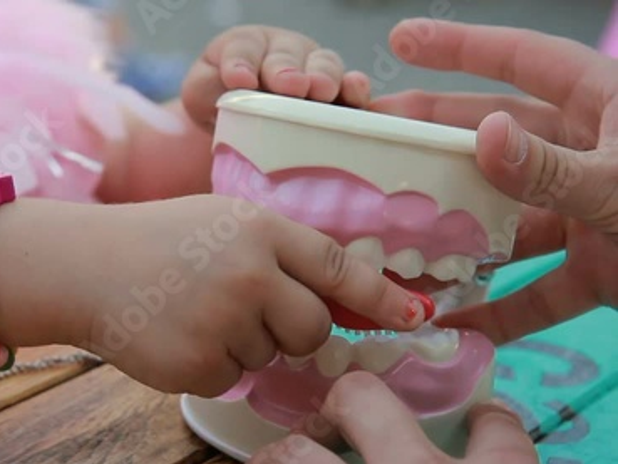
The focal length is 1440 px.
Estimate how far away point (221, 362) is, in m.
0.409
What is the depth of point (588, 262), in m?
0.513
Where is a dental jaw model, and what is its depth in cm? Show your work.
Location: (375, 225)
Endpoints: (355, 111), (359, 463)
Size in pixels = √((359 − 355)² + (463 − 111)²) = 352 px
Actual size ≈ 10.3 cm
Depth = focal length × actual size / size in pixels = 1440 × 10.3 / 352 = 42.1 cm
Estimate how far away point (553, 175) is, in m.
0.417
